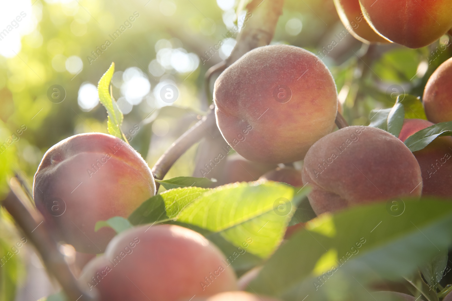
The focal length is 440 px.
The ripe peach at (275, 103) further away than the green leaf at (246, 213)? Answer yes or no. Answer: Yes
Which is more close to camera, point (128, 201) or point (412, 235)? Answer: Point (412, 235)
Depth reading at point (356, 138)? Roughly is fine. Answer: Approx. 247 millimeters
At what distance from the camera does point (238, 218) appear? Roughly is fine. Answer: Approx. 199 millimeters
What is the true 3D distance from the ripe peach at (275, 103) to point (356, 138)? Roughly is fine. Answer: Approx. 55 millimeters
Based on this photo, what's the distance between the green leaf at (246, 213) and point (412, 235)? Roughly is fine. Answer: Approx. 69 millimeters
